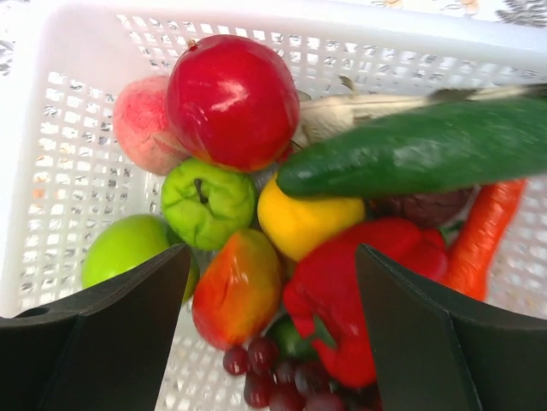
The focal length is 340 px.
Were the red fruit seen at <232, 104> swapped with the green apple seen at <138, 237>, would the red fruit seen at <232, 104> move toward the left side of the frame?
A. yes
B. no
A. yes
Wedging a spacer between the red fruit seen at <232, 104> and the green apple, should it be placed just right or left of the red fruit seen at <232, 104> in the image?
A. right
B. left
B. left
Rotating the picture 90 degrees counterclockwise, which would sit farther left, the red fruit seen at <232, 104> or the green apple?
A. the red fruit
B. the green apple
A. the red fruit
